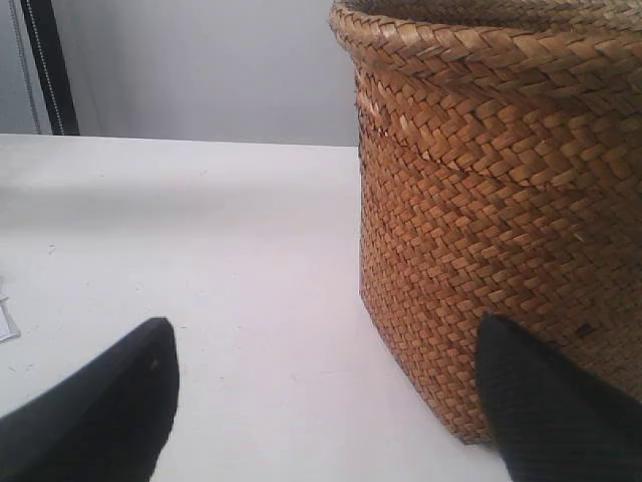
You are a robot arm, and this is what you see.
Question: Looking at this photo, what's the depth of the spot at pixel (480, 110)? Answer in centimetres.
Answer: I'd estimate 18.7 centimetres.

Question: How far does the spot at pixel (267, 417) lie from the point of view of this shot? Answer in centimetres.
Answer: 30.0 centimetres or so.

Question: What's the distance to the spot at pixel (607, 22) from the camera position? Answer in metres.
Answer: Maybe 0.337 metres.

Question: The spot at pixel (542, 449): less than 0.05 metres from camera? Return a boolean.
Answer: false

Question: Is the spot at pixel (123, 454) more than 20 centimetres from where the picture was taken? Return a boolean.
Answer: false

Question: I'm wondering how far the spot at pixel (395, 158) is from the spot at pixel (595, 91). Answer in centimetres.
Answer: ~9.4 centimetres

